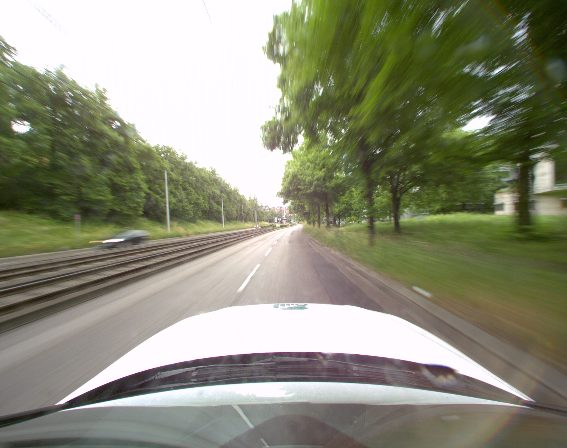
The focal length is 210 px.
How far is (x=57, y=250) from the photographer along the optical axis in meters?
17.0

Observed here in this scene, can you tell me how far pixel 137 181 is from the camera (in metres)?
29.5

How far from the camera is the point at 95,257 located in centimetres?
1134

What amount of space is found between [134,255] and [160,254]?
1.26 m

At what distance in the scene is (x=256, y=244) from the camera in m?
16.6

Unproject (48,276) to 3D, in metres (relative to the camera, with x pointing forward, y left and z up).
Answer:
(7.17, 8.10, -1.80)

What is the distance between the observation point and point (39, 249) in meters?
16.0

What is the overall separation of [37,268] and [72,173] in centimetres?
1899

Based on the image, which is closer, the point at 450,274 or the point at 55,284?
the point at 450,274

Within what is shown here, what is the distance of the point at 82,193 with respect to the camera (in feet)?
73.9

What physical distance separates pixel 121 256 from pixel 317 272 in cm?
1245

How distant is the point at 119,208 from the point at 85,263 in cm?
2205

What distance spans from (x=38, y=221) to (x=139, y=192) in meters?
13.4

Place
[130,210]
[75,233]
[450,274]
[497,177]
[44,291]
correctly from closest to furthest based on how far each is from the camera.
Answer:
[450,274], [44,291], [497,177], [75,233], [130,210]

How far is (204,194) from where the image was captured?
56587mm

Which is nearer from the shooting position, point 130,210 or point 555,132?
point 555,132

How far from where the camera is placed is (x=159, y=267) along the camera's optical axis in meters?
7.42

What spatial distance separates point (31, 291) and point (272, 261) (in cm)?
694

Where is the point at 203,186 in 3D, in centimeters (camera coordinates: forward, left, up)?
(5750, 2287, 975)

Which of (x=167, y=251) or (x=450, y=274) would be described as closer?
(x=450, y=274)

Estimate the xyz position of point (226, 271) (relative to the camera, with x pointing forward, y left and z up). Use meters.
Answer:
(7.29, 2.10, -1.64)

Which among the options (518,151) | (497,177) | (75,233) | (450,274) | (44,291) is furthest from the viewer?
(75,233)

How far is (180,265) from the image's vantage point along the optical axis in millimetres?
8280
